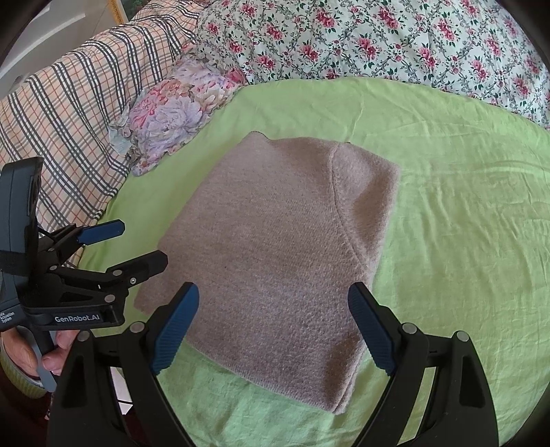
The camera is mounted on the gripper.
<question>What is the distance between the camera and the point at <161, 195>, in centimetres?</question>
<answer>36.0 centimetres or so.</answer>
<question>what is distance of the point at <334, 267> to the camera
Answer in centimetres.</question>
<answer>I'd say 14.7 centimetres.</answer>
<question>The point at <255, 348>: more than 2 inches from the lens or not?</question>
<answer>Yes</answer>
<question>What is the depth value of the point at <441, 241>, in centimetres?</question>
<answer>Its depth is about 17.5 centimetres.</answer>
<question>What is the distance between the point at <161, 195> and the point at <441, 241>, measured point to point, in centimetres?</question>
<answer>approx 44.1 centimetres</answer>
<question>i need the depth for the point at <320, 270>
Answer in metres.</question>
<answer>Roughly 0.149 metres.</answer>
